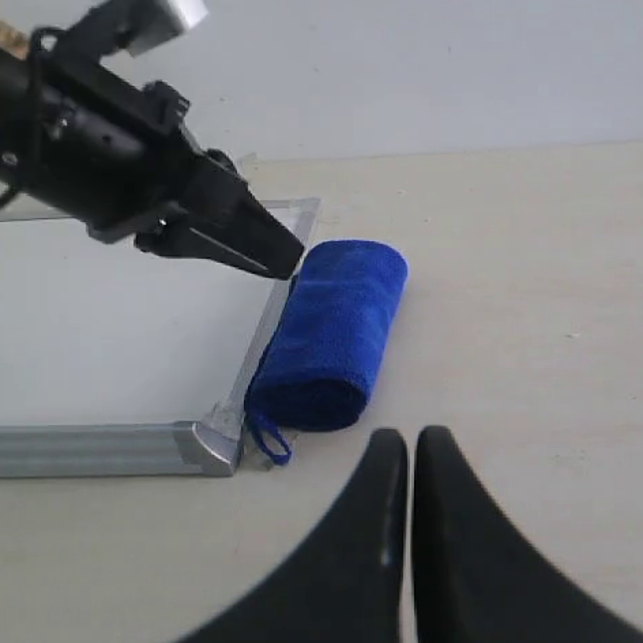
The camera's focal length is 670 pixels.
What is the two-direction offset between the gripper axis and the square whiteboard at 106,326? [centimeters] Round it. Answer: left: 21 cm and down: 11 cm
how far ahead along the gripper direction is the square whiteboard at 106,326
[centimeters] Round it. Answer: around 33 cm
